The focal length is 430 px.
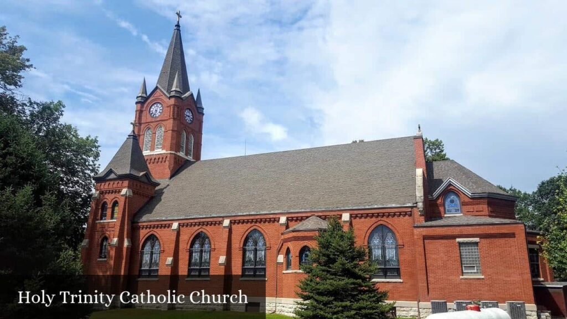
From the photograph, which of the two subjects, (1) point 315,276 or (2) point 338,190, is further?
(2) point 338,190

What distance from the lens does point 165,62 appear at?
43.7 m

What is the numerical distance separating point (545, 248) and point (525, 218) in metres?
31.2

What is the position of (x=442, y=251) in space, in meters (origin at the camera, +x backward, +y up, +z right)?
(-23.22, -4.99, 8.59)

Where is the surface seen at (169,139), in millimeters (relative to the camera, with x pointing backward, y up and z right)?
(-38969, 1786, -10337)

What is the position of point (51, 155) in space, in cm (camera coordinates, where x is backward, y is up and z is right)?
(-3328, 28, -1802)

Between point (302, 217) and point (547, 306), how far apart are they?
1450 centimetres

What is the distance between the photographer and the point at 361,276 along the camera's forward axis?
726 inches

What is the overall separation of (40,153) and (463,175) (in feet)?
84.9

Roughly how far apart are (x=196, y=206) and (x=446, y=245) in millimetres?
17506

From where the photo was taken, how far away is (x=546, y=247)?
87.6ft

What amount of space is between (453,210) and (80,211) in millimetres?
29460

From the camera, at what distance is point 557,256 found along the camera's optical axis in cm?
2719

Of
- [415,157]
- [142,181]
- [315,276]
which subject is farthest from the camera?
[142,181]

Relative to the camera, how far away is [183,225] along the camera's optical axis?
101 feet

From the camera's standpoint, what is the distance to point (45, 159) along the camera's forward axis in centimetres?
3203

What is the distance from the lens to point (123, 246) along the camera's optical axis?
3166 centimetres

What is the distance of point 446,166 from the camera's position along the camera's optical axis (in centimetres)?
2872

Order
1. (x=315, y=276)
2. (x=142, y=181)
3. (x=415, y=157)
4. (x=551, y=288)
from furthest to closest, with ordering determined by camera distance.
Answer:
(x=142, y=181)
(x=415, y=157)
(x=551, y=288)
(x=315, y=276)

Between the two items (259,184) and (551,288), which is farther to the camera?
(259,184)

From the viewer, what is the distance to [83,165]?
3675 cm

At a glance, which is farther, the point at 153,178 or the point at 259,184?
the point at 153,178

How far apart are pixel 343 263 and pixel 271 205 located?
36.7 ft
